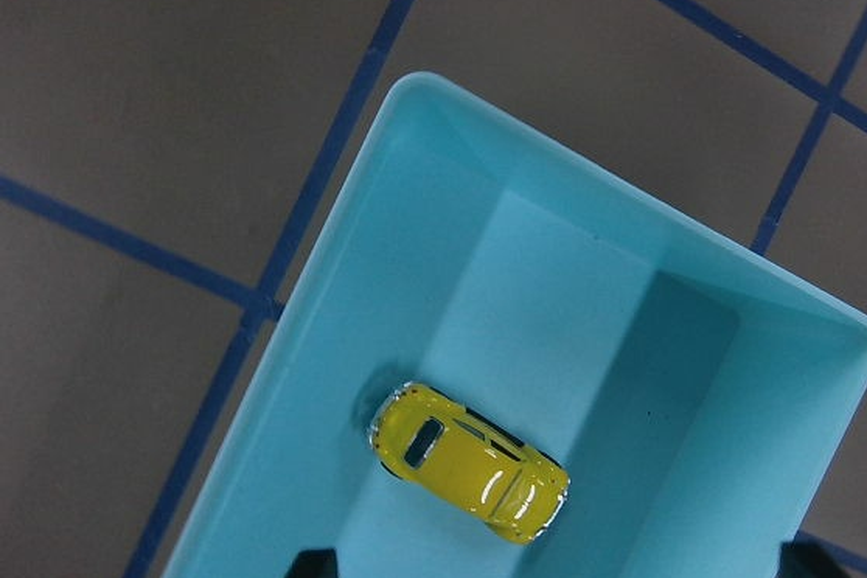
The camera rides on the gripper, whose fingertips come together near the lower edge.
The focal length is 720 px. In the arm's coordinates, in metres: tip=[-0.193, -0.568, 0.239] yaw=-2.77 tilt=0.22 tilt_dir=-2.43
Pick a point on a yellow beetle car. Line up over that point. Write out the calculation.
Yellow beetle car: pixel (429, 440)
Going straight down, the gripper lands at: (442, 410)
Gap right in the image ≈ -0.008 m
Gap up in the image ≈ -0.014 m
Image right, in the arm's axes = (cos(yaw), sin(yaw)) = (cos(-2.77), sin(-2.77)) = (-0.932, -0.363)
Image up, in the arm's axes = (-sin(yaw), cos(yaw)) = (0.363, -0.932)
Move = gap right × image right + gap up × image up = -0.008 × (-0.932, -0.363) + (-0.014) × (0.363, -0.932) = (0.002, 0.016) m
Goal = tip + move = (-0.193, -0.568) + (0.002, 0.016) = (-0.191, -0.552) m
Distance to move = √(0.002² + 0.016²) = 0.016 m
Lined up already (within 0.02 m)? 0.016 < 0.02, so yes
